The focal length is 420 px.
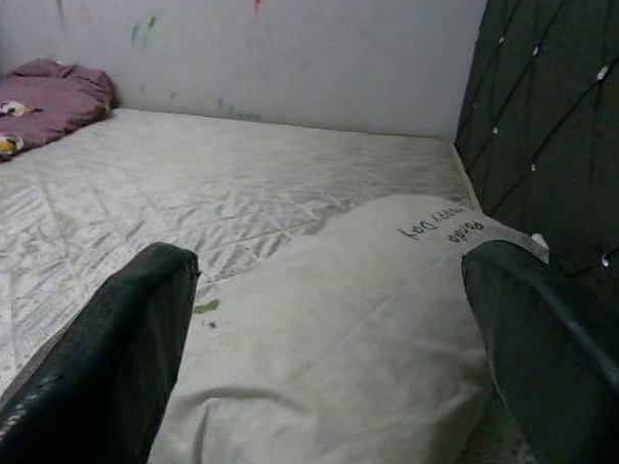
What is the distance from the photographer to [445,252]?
0.512m

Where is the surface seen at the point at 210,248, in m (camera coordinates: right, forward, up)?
(-0.189, 0.799, -0.031)

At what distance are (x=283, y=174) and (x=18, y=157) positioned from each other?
0.733 meters

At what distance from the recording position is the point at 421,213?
603 millimetres

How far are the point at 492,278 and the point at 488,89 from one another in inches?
44.69

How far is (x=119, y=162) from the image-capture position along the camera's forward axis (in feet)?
3.734

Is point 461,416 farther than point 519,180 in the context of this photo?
No

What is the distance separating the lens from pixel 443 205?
2.113 ft

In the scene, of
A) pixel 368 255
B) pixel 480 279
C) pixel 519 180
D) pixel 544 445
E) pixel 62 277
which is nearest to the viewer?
pixel 544 445

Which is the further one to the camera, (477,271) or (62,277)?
(62,277)

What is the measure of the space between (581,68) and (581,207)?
20.9 cm

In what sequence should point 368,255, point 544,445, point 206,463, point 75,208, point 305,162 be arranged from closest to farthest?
point 544,445, point 206,463, point 368,255, point 75,208, point 305,162

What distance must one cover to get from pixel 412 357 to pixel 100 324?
14.02 inches

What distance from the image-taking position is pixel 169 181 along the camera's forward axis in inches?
41.22

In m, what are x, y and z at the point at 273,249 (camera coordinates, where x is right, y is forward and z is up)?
(-0.070, 0.810, -0.034)

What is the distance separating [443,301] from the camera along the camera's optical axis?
446 mm

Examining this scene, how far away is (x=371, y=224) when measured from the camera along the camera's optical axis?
0.569 meters

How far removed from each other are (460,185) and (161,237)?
2.480ft

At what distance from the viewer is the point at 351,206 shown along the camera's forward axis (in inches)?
38.56

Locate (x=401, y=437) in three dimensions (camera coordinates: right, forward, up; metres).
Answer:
(0.071, 0.325, -0.159)

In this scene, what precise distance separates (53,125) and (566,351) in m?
1.527

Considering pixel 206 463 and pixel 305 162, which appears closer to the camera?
pixel 206 463

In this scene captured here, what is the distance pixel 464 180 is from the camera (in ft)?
3.750
